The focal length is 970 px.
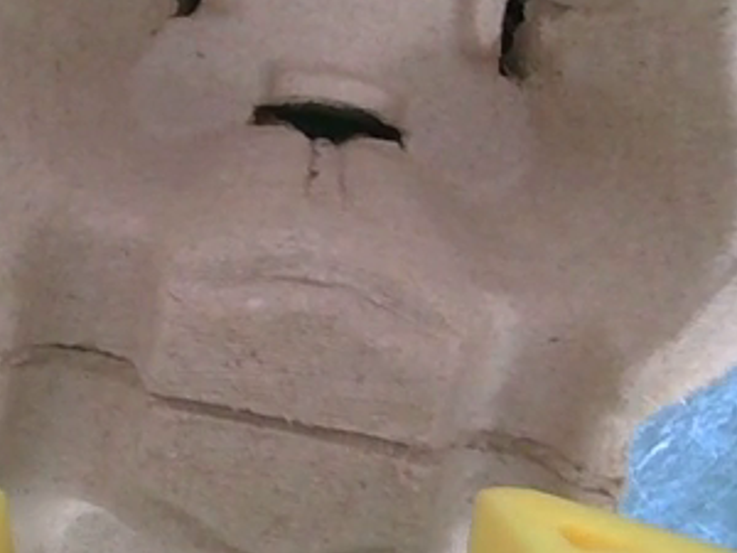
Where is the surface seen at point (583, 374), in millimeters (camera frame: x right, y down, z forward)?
(22, 10, 107)

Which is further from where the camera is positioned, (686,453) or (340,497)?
(686,453)

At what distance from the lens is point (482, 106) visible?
0.139m

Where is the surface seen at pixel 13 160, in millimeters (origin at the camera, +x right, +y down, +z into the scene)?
(-38, -12, 99)

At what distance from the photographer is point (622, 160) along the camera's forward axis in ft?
0.397

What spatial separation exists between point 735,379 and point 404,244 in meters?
0.119

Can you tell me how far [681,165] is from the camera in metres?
0.113

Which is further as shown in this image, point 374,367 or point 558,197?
point 558,197

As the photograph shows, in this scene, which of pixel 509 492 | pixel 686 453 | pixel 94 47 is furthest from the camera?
pixel 686 453

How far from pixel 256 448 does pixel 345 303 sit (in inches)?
0.68

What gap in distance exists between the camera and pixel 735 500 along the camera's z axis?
207 mm

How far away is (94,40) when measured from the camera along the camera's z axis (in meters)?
0.113

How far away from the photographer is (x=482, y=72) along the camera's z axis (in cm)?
13.9

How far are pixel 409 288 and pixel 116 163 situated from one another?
0.125ft

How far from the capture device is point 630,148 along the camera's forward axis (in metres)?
0.120

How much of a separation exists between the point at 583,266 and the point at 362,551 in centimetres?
4.1

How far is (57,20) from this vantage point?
105 mm

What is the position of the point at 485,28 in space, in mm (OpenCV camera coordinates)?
(16, -34, 135)

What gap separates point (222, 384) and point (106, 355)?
0.046ft

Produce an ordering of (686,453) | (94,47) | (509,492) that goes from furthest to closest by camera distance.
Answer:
1. (686,453)
2. (94,47)
3. (509,492)

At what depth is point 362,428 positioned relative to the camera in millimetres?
101

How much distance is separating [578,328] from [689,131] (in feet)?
0.082
